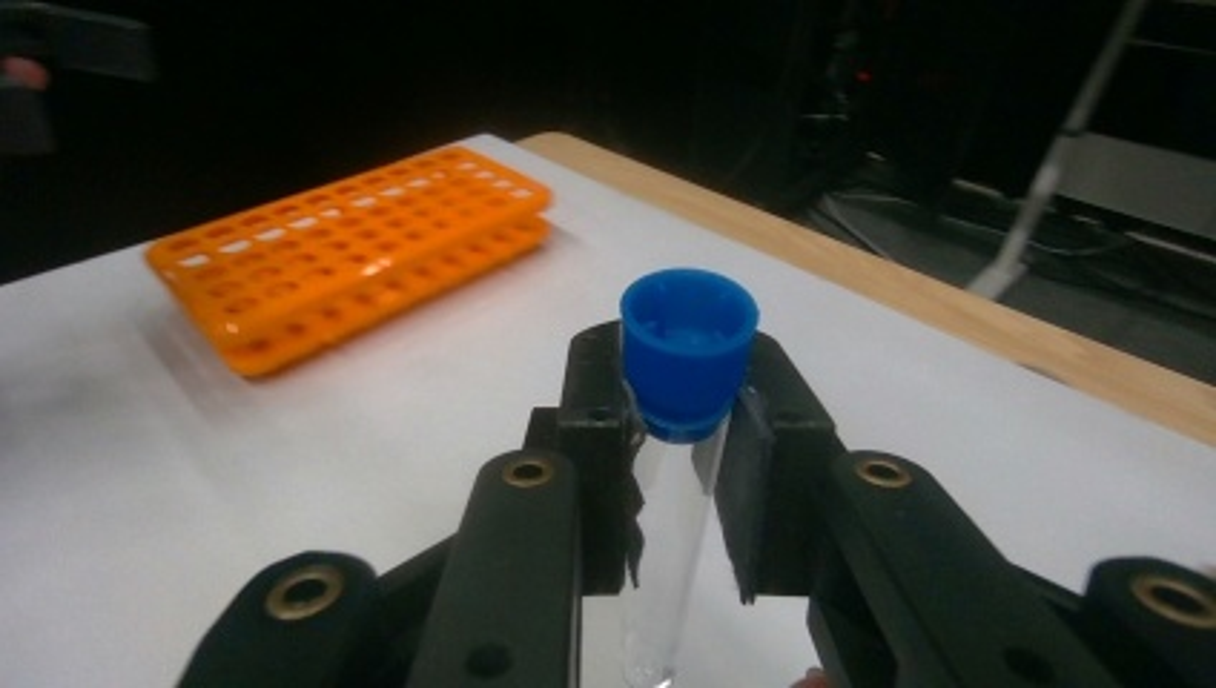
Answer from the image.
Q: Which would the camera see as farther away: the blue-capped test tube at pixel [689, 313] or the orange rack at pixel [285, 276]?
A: The orange rack.
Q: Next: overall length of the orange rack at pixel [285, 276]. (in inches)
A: Approximately 9 in.
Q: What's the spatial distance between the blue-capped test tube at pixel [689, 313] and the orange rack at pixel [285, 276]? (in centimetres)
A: Approximately 35 cm.
